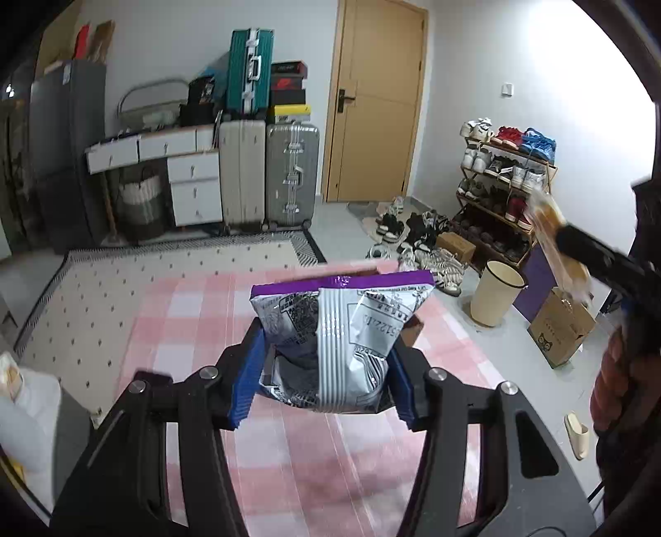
Operator: silver-purple snack bag visible? (Y/N)
Robot: Y
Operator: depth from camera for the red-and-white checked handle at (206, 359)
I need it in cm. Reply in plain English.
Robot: There isn't a red-and-white checked handle in this view.
Operator: Point to the pink checked counter.
Robot: (198, 314)
